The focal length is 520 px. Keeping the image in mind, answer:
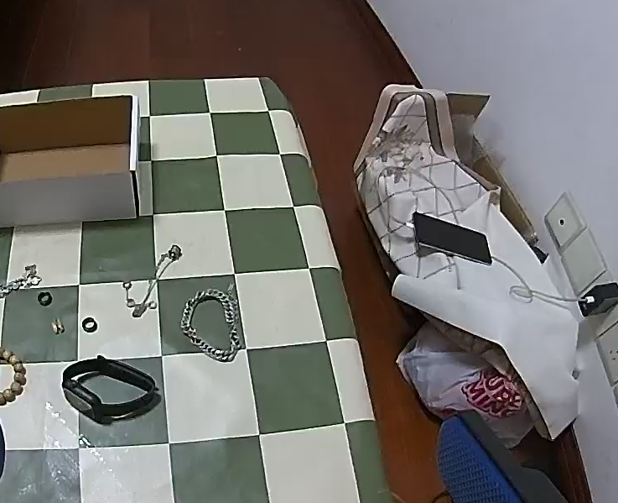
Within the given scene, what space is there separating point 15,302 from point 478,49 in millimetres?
1116

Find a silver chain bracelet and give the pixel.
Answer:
(215, 323)

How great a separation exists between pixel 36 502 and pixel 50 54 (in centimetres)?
142.7

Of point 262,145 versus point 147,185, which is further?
point 262,145

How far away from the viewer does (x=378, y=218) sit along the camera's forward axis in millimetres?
977

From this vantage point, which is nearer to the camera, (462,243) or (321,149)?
(462,243)

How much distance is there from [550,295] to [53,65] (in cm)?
141.6

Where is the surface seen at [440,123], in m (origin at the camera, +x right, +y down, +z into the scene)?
(0.275, -0.259, 1.016)

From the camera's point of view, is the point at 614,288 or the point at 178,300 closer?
the point at 178,300

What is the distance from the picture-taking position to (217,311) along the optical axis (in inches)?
18.97

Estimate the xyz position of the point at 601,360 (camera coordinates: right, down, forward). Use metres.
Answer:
(0.541, 0.188, 0.819)

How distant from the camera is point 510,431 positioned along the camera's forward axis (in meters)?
0.85

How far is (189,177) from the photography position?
1.874 feet

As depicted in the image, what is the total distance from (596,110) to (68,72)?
134.3 cm

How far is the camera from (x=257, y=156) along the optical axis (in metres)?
0.61

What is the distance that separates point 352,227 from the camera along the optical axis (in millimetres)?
1180

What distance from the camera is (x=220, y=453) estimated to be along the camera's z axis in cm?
40.5

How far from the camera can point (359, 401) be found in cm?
45.8
